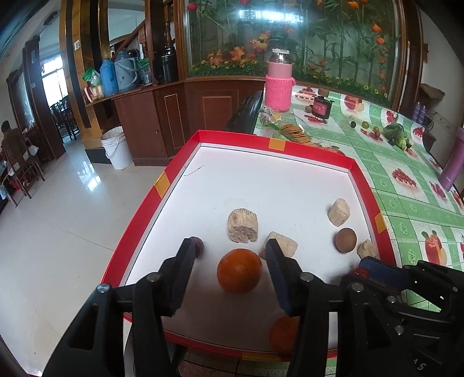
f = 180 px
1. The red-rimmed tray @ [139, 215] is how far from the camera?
15.2 cm
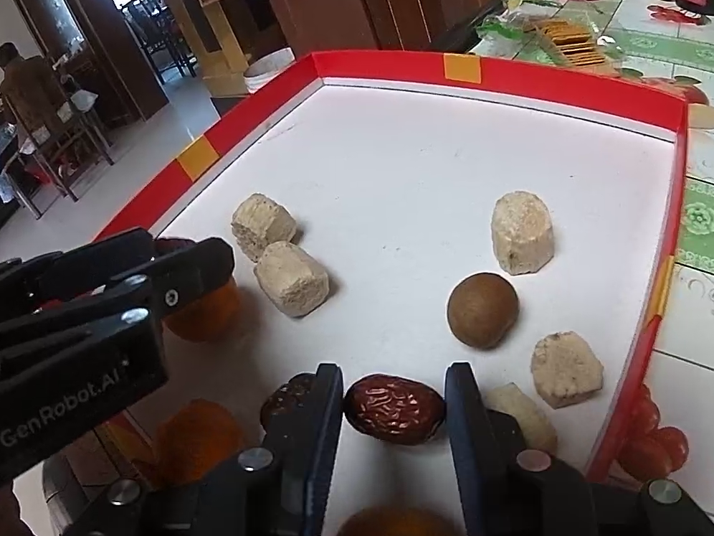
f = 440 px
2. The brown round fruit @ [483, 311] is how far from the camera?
13.8 cm
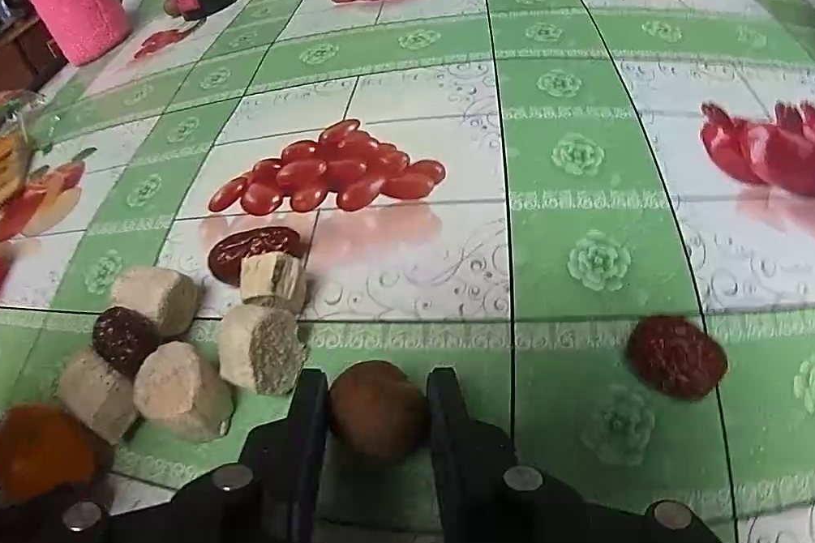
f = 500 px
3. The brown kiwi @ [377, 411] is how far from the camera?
11.1 cm
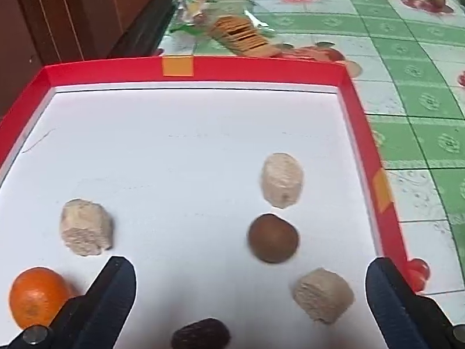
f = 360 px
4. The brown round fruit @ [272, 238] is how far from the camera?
17.2 cm
